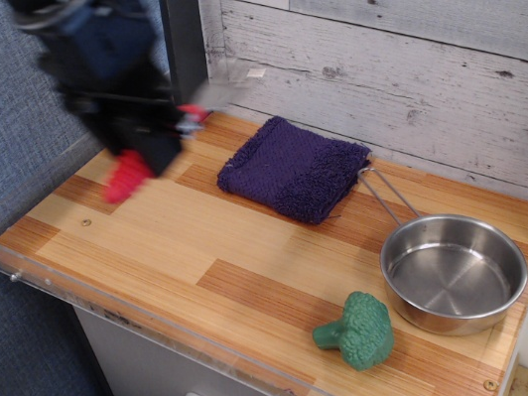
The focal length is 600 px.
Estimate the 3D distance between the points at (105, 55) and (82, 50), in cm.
1.4
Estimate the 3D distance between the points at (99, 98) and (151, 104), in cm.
3.9
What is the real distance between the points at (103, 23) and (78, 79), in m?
0.034
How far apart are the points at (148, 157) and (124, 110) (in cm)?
2.8
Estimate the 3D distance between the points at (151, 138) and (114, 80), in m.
0.034
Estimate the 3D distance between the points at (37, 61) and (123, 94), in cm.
7.5
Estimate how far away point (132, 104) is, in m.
0.313
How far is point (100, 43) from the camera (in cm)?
29.4
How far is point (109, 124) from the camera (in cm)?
35.0
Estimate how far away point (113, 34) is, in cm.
29.8
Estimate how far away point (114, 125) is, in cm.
35.3
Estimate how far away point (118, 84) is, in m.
0.306
